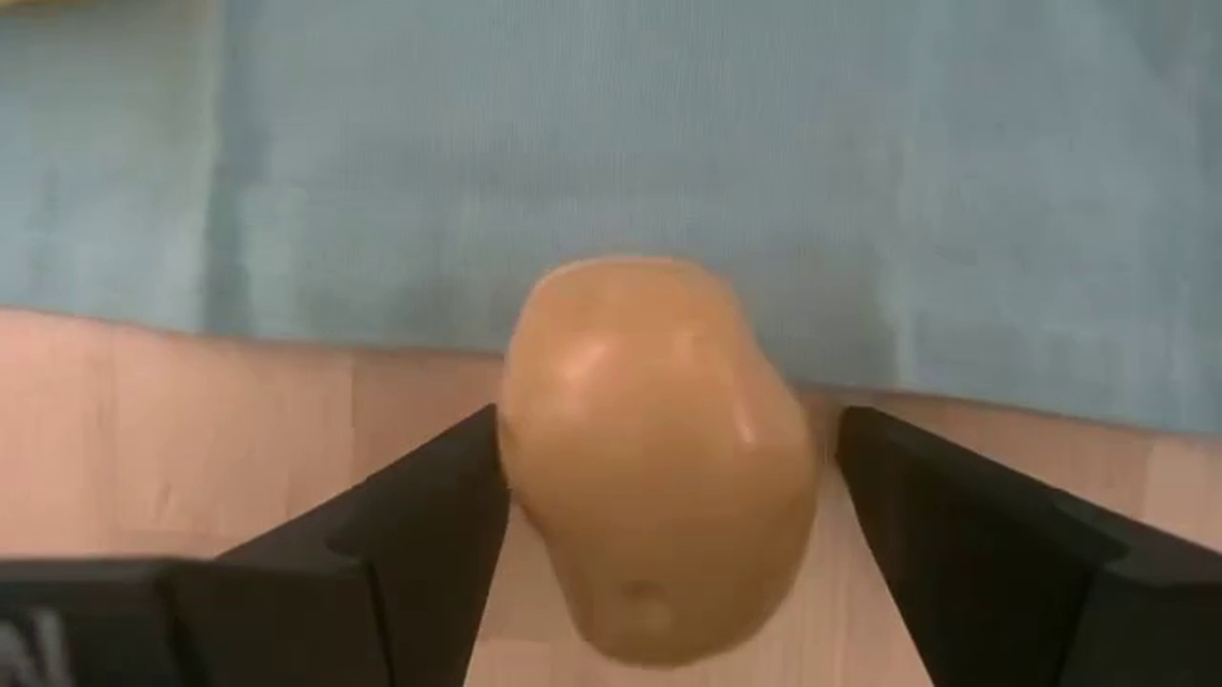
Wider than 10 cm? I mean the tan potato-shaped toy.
No.

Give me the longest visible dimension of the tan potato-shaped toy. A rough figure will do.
6 cm.

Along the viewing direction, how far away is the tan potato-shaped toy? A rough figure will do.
9 cm.

